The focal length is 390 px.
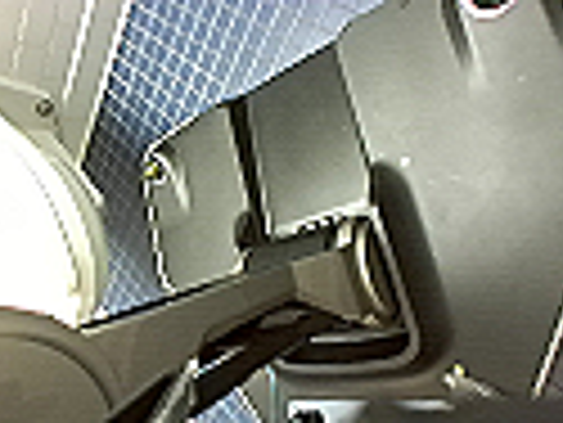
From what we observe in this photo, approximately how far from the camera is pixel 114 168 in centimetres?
121.1

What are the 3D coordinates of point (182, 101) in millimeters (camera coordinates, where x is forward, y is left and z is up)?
(1040, 266, 296)

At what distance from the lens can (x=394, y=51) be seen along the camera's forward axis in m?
0.48

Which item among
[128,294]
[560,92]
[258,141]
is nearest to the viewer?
[560,92]

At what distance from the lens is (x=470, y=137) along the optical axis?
0.43 m

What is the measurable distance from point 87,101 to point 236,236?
875 millimetres

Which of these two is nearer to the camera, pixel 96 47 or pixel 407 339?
pixel 407 339

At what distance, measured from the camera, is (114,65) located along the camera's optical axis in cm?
115.7

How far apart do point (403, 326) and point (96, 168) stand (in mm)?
1118

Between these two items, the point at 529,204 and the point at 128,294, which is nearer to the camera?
the point at 529,204

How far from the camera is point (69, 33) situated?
1.03 metres

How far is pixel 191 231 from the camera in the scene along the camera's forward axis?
0.67 meters

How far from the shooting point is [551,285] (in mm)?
403

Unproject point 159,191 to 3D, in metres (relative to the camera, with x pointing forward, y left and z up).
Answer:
(0.713, 0.225, 0.037)

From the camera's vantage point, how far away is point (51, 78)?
1061 mm

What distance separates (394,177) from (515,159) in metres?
0.12

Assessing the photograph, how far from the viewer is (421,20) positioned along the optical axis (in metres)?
0.46

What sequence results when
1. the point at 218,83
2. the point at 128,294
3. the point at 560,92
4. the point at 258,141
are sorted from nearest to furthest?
the point at 560,92 → the point at 258,141 → the point at 218,83 → the point at 128,294

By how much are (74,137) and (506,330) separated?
124.9 centimetres

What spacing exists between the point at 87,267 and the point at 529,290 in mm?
632

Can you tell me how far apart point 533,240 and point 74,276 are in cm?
66.5

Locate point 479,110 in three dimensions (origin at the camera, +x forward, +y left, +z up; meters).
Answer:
(0.429, -0.208, 0.107)

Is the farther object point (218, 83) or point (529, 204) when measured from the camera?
point (218, 83)
